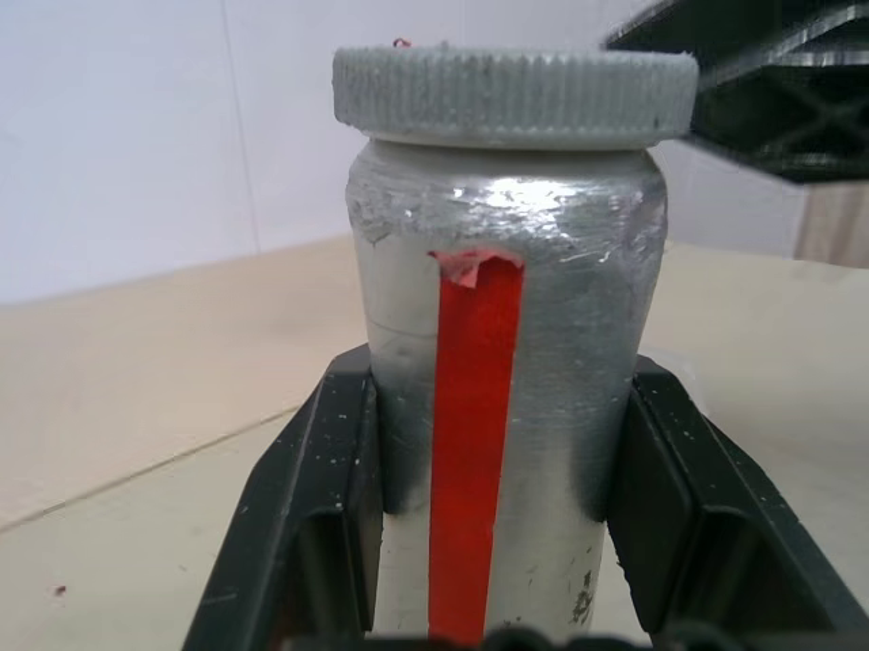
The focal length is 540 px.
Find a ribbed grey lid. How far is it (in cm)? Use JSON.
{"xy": [515, 95], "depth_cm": 5.5}
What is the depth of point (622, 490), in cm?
7.7
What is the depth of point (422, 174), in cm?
6.1
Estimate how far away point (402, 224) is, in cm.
6.3
